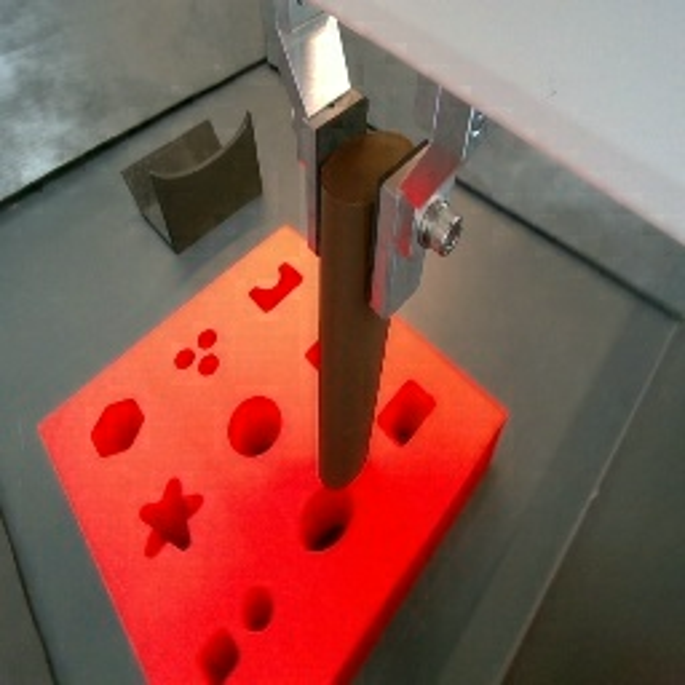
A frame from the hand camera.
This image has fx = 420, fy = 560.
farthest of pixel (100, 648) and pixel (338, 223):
Pixel (100, 648)
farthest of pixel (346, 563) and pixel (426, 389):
Pixel (426, 389)
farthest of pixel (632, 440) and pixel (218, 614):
Pixel (632, 440)
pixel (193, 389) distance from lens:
0.298 meters
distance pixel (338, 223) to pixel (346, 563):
0.160 meters
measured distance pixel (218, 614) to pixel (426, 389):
0.165 meters
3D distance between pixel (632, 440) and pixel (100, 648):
0.378 meters
